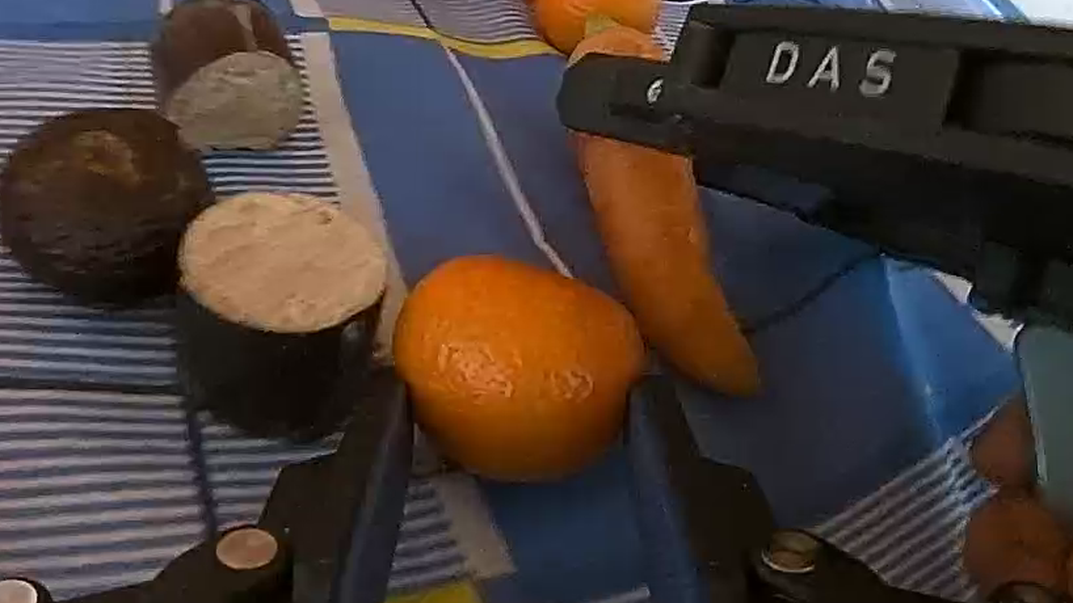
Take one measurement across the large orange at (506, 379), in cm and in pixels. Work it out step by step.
True size ~ 3.4 cm
Opposite edges: (469, 473), (550, 271)
Apparent size = sqrt((550 - 469)**2 + (473 - 271)**2) = 218 px
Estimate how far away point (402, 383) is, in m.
0.12
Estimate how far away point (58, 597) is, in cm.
9.1
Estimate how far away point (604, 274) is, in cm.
18.0
